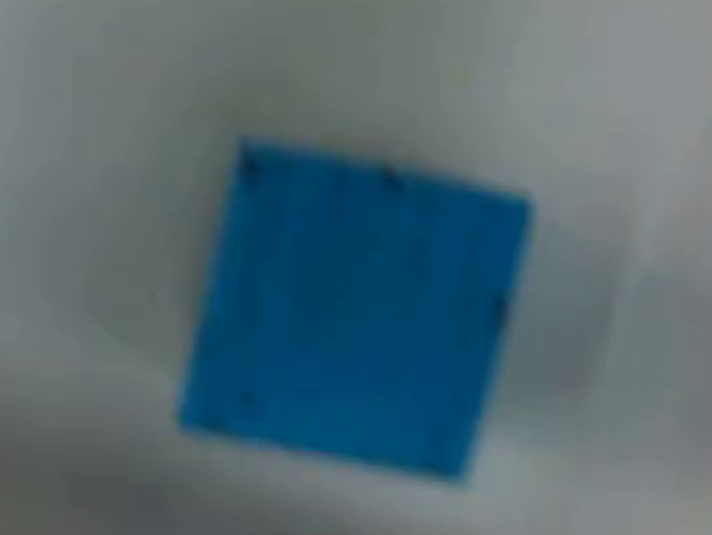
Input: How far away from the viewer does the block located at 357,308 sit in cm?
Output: 19.5
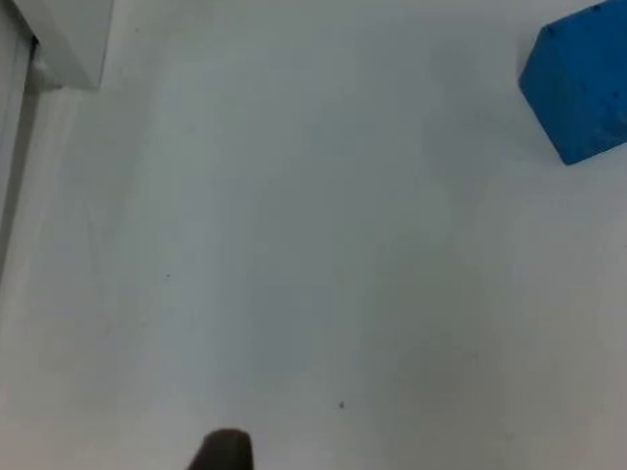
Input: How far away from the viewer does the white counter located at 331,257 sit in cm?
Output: 38.4
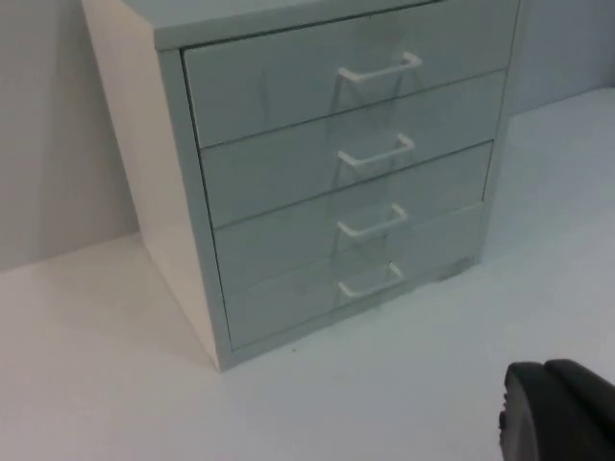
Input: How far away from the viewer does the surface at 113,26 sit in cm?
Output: 48.1
